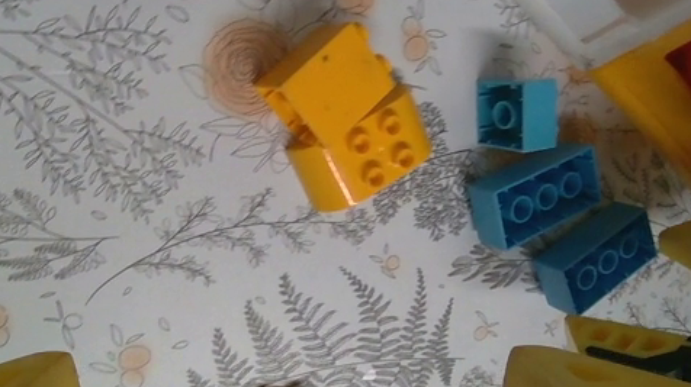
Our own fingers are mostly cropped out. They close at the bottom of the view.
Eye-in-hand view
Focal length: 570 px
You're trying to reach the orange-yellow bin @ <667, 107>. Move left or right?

right

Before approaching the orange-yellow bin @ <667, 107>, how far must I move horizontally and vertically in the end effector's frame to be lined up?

18.4 cm right; 2.0 cm down

